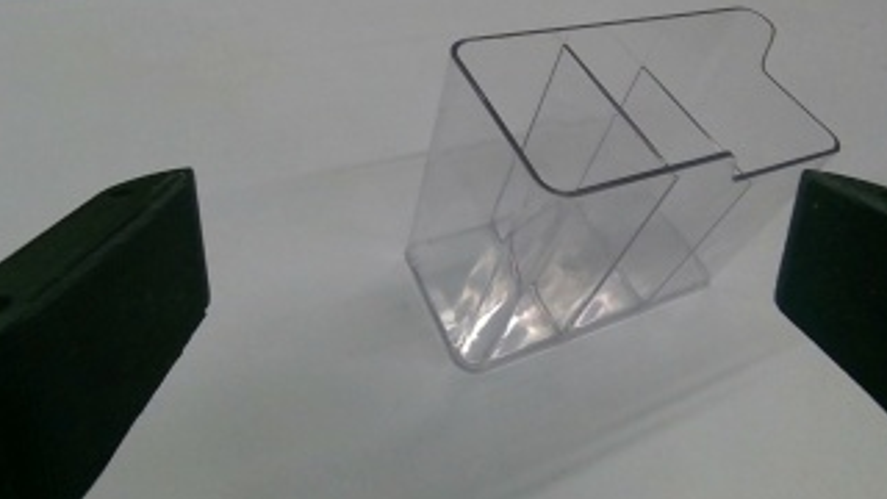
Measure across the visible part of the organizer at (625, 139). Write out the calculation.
Real size ≈ 14.5 cm
Edges: (413, 228), (781, 88)
Size in the image = √((781 - 413)² + (228 - 88)²) = 394 px
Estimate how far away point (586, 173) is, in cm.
20.9
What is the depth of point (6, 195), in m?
0.228
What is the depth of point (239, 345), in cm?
20.8
